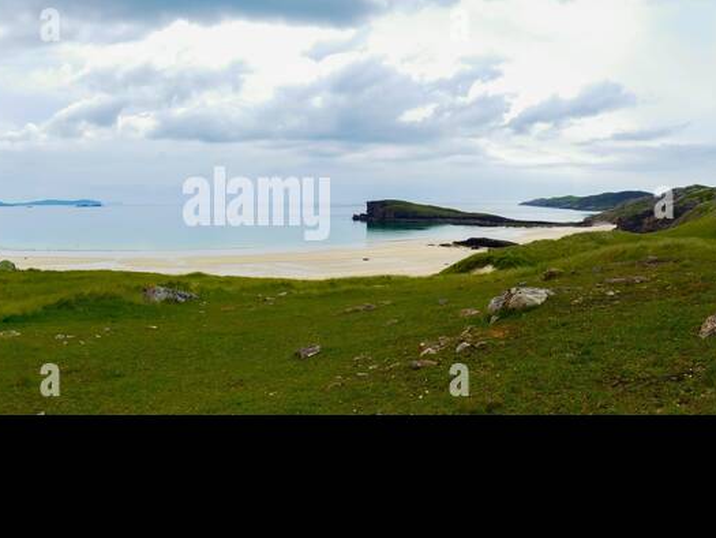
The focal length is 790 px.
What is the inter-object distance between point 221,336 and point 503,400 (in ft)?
54.8

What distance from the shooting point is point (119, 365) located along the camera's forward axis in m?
27.0

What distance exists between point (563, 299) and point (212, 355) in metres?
13.1

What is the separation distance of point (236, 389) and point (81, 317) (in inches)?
722

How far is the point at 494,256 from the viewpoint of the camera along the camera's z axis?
7214cm

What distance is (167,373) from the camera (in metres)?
25.5

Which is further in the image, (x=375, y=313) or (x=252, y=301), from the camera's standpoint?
(x=252, y=301)

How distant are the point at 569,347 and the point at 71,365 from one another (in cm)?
1639

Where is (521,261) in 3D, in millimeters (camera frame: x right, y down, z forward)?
(12817, -611, 66245)

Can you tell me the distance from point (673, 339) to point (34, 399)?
58.3ft

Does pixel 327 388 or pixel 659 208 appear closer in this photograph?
pixel 327 388

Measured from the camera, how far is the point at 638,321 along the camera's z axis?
82.3ft

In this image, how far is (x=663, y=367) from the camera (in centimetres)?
1998

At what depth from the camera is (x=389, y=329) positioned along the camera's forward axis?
3094 cm

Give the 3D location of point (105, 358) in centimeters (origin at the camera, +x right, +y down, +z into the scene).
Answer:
(-931, 328, 2823)

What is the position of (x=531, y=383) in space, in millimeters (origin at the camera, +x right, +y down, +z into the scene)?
(4097, 2766, 20023)

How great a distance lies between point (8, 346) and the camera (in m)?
29.8

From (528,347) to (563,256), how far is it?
49.2 metres

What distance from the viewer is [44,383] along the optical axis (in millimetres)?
22421

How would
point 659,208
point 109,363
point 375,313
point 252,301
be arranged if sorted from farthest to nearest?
point 659,208
point 252,301
point 375,313
point 109,363

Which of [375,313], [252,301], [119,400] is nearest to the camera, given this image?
[119,400]

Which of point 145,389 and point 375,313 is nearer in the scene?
point 145,389
